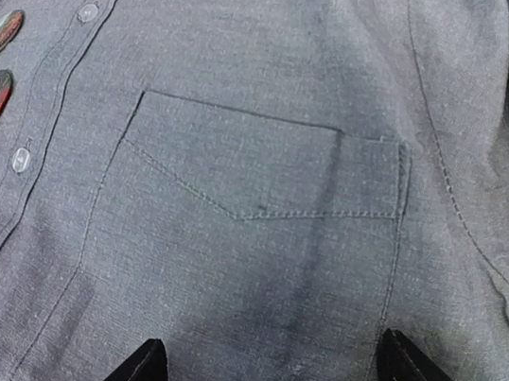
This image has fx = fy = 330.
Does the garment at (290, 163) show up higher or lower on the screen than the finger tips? higher
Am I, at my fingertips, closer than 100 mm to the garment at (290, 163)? yes
